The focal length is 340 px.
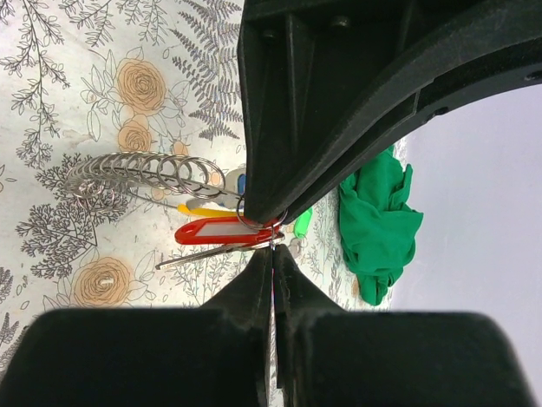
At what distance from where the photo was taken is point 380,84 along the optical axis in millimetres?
96

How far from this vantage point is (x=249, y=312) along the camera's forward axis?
7.2cm

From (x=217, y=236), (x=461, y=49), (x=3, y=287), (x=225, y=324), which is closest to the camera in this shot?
(x=225, y=324)

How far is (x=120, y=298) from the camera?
0.811 ft

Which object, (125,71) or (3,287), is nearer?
(3,287)

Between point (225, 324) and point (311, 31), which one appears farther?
point (311, 31)

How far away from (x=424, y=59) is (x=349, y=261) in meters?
0.431

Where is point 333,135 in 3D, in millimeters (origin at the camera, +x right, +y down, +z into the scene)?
(20, -22, 110)

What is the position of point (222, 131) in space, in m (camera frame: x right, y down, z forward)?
(-0.044, -0.066, 0.313)

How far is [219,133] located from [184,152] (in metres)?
0.044

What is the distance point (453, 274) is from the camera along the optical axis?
642mm

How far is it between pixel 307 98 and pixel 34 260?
0.626ft

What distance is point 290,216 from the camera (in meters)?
0.146

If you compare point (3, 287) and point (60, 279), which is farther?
point (60, 279)

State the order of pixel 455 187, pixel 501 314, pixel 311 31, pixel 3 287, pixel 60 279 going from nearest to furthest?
pixel 311 31 → pixel 3 287 → pixel 60 279 → pixel 501 314 → pixel 455 187

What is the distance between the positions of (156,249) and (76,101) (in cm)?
11.8

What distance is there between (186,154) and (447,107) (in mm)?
210

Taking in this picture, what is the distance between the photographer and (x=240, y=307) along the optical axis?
7.6cm

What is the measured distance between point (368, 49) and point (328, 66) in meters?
0.015

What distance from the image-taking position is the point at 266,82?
134 millimetres

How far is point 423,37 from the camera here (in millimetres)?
85

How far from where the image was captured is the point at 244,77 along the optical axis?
0.427 ft

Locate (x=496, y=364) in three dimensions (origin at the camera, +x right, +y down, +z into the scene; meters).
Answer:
(0.021, 0.015, 0.030)
